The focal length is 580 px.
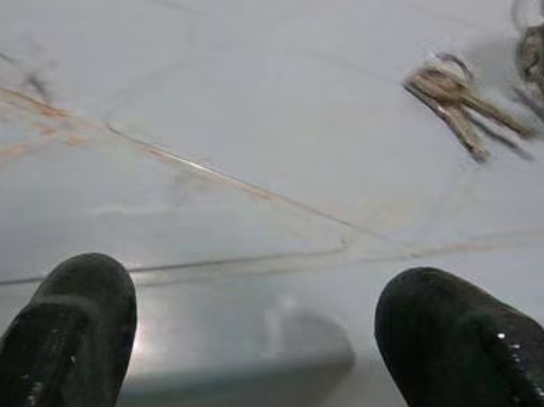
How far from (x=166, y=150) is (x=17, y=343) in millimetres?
107

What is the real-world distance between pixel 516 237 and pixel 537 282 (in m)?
0.02

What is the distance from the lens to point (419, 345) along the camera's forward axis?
92mm

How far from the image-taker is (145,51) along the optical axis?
22.0 centimetres

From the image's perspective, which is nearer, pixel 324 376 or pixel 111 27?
pixel 324 376

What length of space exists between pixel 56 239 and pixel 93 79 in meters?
0.08

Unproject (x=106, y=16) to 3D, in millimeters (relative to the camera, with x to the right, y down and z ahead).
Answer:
(-70, -79, 239)

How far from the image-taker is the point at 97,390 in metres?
0.08

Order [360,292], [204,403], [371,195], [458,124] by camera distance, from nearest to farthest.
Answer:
[204,403], [360,292], [371,195], [458,124]

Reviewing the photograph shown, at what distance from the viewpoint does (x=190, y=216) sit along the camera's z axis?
0.487 feet

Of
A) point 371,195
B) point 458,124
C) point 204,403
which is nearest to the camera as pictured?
point 204,403

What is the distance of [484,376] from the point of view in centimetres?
7.3

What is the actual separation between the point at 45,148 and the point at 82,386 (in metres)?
0.10

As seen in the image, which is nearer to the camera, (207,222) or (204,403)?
(204,403)

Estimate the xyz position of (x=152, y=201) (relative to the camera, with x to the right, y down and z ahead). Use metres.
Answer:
(-0.032, -0.001, 0.149)

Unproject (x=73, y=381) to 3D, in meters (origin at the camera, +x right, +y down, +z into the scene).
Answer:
(-0.024, 0.021, 0.065)

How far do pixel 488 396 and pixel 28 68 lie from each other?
6.93 inches

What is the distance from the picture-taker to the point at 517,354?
7.1cm

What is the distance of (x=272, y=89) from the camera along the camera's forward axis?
21.4 cm

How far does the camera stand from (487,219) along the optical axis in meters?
0.18

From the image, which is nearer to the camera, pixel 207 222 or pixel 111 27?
pixel 207 222

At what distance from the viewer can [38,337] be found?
67 millimetres

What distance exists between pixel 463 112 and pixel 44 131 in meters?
0.15
